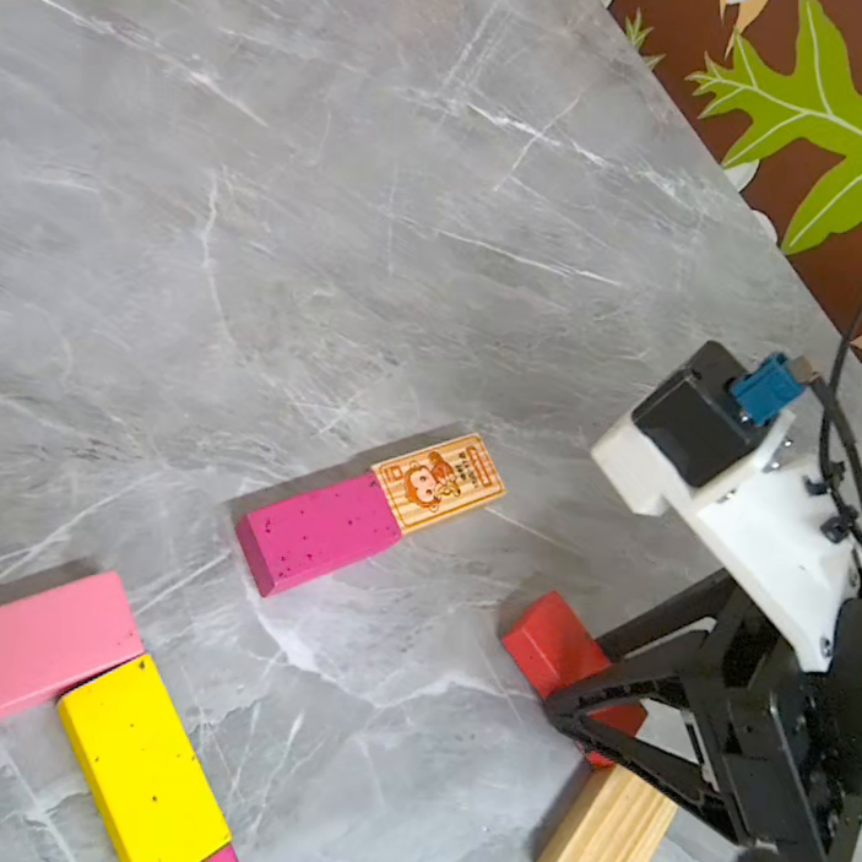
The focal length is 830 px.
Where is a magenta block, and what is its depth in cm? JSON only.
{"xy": [315, 531], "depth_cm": 31.3}
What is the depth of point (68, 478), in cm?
29.8
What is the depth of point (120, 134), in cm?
37.8
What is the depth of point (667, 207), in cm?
54.0
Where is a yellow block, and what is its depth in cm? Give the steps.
Position in the image: (152, 792)
Endpoints: (94, 799), (195, 755)
Size in the image = √((195 − 94)² + (799 − 755)²) = 110 px
True size ≈ 3.2 cm
Depth = focal length × true size ÷ size in the image = 830 × 3.2 ÷ 110 = 24.1 cm
